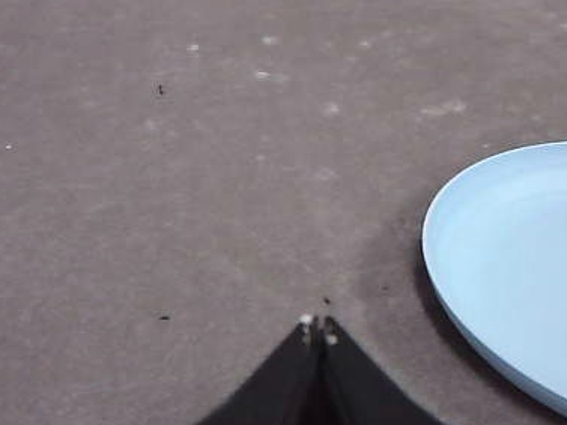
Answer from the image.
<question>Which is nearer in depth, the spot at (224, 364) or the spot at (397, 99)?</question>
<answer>the spot at (224, 364)</answer>
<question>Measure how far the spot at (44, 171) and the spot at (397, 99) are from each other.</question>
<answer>roughly 24.0 cm</answer>
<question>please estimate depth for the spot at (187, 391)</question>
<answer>roughly 27.4 cm</answer>
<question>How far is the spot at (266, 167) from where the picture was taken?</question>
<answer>roughly 41.3 cm</answer>
